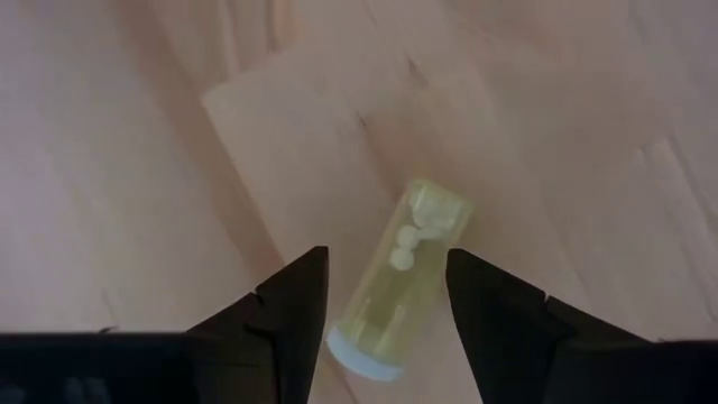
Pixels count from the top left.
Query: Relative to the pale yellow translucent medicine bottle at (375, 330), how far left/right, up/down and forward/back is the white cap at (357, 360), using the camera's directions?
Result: Left 0.007 m / down 0.011 m / forward 0.000 m.
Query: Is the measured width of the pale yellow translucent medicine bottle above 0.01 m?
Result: Yep.
